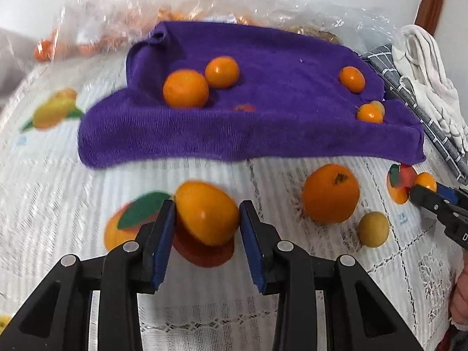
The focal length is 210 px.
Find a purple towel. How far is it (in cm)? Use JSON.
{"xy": [304, 115], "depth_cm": 14.5}
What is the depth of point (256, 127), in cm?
14.3
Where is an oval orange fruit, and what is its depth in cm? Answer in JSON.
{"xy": [331, 190], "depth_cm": 11.4}
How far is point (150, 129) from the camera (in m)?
0.139
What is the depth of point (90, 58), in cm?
25.2
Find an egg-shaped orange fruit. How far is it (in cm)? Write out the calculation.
Pixel: (185, 87)
Edges: (162, 88), (208, 88)
Size in the image = 208 - 162 = 46 px
True size ≈ 3.8 cm
Distance from the camera = focal length * true size / size in the image = 210 * 3.8 / 46 = 17.3 cm
